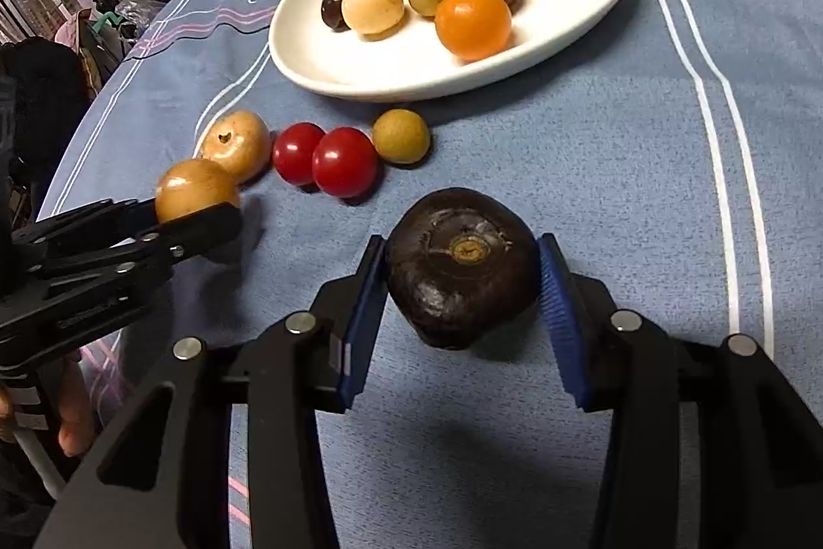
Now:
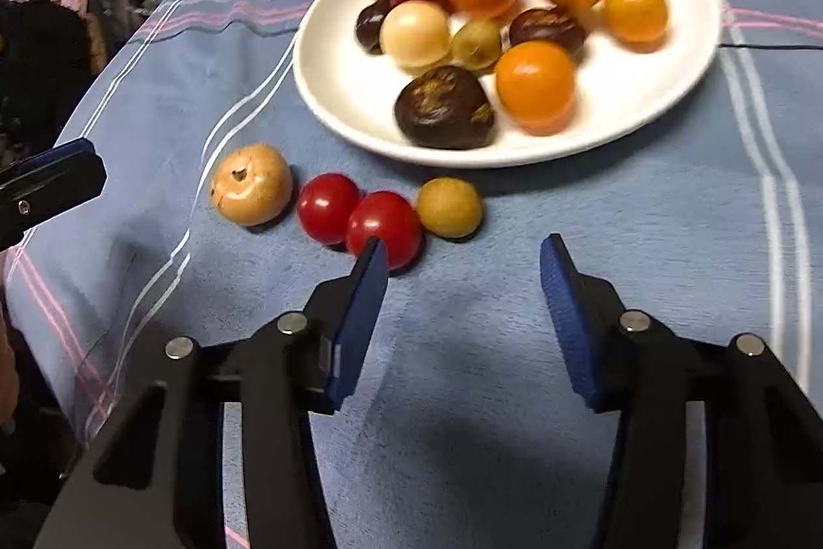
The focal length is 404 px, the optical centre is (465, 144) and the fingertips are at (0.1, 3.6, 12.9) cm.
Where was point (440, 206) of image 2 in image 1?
[390, 132]
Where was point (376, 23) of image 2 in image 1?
[338, 2]
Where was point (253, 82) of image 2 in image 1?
[238, 72]
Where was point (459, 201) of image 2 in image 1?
[408, 126]
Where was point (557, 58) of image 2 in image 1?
[487, 0]
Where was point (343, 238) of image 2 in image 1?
[311, 177]
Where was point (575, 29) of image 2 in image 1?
out of view
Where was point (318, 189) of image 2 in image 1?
[289, 137]
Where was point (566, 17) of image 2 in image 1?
out of view
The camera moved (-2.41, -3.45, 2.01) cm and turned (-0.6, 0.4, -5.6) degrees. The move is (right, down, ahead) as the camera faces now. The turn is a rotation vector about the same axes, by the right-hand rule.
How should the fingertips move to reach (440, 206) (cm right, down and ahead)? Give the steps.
In image 1: (390, 132)
Lens distortion: small
Without the rotation = (390, 132) rotated by (0.6, -0.4, 5.6) degrees = (389, 120)
Parallax in y = 120 - 206 = -86 px
Pixels from centre = 120 - 144 = -24 px
Depth = (focal length · move down - pixels from centre · move ahead) / parallax = (404 · (-3.45) - (-24) · 2.01) / (-86) = (-1393.8 - (-48.24)) / (-86) = -1345.56 / (-86) = 15.6 cm
Right of the camera = (x - centre x) · depth / focal length = (440 - 465) · 15.6 / 404 = -1.0 cm
Down from the camera = (y - centre y) · depth / focal length = (206 - 144) · 15.6 / 404 = 2.4 cm
Offset = (right, down, depth) - fingertips = (-1.0, 2.4, 15.6) - (0.1, 3.6, 12.9) = (-1.1, -1.2, 2.7) cm
Would closing now pinch that exact spot? no
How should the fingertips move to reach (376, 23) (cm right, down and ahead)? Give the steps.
In image 1: (338, 2)
Lens distortion: too large to triangulate
Depth ≈ 23.2 cm
Right of the camera ≈ -5.4 cm
Down from the camera ≈ -7.3 cm
Offset = (right, down, depth) - fingertips = (-5.4, -7.3, 23.2) - (0.1, 3.6, 12.9) = (-5.5, -10.9, 10.3) cm
Would closing now pinch that exact spot? no
